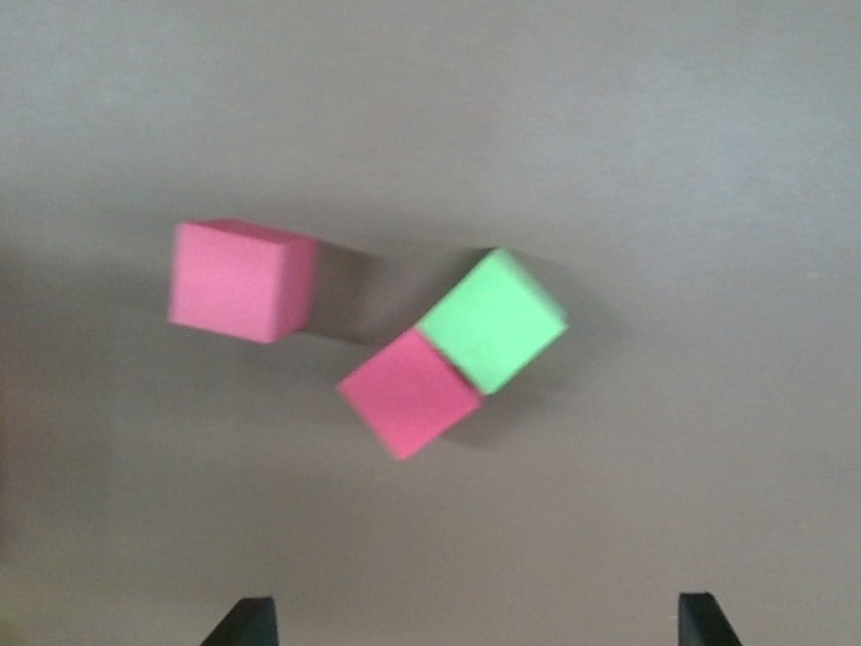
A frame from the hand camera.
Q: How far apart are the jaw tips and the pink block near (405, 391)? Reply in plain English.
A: That's about 24.0 centimetres.
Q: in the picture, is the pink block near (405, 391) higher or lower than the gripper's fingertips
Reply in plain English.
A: In the picture, the pink block near (405, 391) appears higher than the gripper's fingertips.
